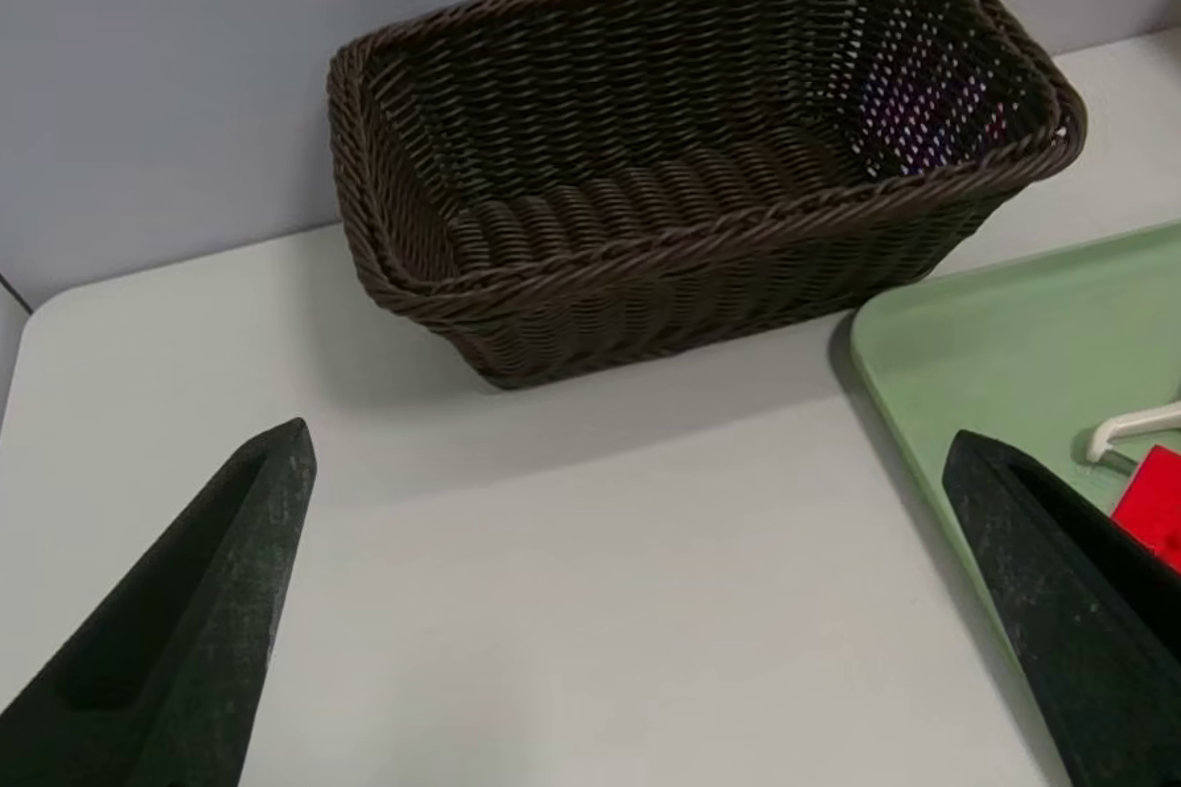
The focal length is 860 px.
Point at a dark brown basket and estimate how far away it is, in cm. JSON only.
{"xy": [653, 173], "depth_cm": 48.0}
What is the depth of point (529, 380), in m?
0.413
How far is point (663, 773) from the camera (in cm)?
31.0
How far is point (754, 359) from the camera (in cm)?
41.2
